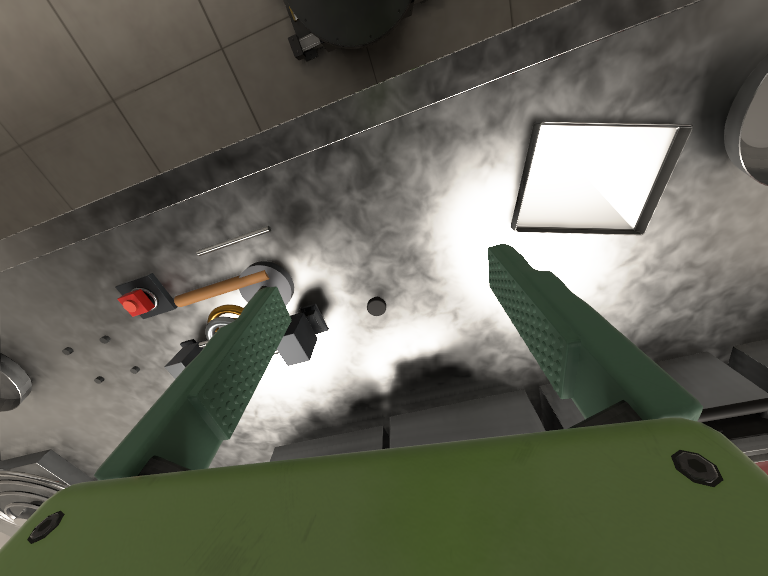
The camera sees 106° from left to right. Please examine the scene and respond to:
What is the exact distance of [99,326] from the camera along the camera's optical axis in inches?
36.63

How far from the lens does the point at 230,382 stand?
0.102 m

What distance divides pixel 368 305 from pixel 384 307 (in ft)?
0.150

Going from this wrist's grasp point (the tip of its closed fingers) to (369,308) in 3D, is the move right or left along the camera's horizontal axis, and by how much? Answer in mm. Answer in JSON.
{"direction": "left", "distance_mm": 40}

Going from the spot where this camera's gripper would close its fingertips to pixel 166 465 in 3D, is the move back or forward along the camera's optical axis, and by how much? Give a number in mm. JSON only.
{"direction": "back", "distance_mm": 76}

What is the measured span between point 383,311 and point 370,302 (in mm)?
47

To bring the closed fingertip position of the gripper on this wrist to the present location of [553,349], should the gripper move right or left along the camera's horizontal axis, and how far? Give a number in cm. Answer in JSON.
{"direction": "right", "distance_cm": 5.0}

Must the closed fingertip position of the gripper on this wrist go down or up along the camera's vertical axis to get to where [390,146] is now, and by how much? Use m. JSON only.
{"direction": "up", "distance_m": 0.325}

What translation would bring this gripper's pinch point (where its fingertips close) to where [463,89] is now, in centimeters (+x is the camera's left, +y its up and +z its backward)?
(-16.0, 39.6, -43.1)

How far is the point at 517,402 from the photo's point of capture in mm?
986

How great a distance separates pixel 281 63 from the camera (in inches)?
50.44

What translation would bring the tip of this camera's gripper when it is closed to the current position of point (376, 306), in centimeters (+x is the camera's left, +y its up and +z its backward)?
(2.0, -5.3, -67.3)

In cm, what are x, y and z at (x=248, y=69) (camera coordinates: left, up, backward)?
(60.7, 97.9, -129.4)

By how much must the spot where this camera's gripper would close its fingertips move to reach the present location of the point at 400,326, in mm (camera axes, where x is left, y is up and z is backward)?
(-53, -121, -759)

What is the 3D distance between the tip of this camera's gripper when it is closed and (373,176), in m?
0.613

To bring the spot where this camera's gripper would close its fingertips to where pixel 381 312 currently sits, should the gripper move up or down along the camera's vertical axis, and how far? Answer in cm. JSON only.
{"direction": "down", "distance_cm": 7.1}

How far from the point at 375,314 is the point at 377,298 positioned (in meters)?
0.049

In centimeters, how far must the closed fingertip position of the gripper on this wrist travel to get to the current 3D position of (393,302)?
72.0

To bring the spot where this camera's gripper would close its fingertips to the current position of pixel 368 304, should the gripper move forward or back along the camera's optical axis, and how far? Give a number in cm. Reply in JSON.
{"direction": "forward", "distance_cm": 67.1}

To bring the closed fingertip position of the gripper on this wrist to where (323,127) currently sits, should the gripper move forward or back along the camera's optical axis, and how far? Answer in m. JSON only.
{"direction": "forward", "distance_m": 0.468}
